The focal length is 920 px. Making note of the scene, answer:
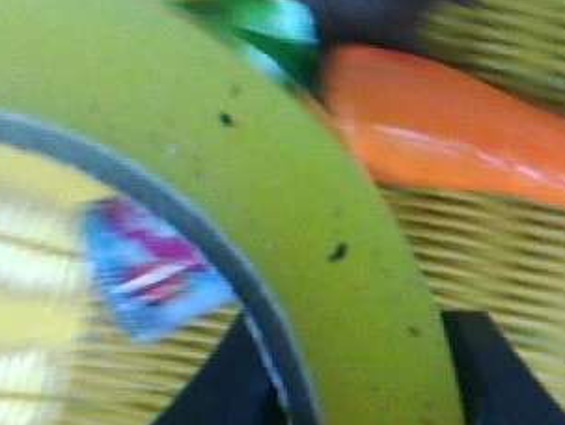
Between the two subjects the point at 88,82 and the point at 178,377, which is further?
the point at 178,377

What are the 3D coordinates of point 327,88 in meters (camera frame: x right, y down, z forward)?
(0.014, -0.038, 0.280)

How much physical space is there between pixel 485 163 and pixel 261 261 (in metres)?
0.204

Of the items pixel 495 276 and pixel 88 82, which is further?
pixel 495 276

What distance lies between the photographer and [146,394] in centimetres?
31.8

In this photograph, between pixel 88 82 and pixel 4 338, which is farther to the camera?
pixel 4 338

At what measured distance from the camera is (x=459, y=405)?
0.089m

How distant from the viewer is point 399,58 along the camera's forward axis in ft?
0.915

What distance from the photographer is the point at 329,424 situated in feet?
0.292

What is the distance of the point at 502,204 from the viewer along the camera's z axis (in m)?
0.319

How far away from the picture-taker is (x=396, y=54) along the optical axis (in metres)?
0.280

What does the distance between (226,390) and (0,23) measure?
4.1 centimetres

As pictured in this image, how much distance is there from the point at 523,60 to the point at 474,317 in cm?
23.5

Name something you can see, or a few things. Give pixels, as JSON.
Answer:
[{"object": "yellow band", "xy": [146, 155]}]

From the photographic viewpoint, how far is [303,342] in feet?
0.295

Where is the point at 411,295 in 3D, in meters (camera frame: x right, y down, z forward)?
(0.013, 0.008, 0.091)

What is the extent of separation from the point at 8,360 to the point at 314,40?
139 mm

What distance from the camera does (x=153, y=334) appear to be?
29.0cm
